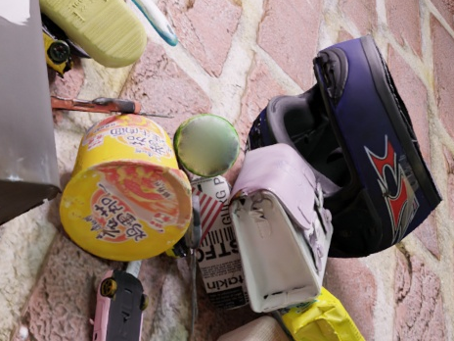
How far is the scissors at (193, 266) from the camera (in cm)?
100.2
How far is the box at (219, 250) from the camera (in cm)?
109.3
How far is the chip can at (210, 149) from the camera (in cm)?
109.1
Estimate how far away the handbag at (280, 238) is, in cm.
105.9
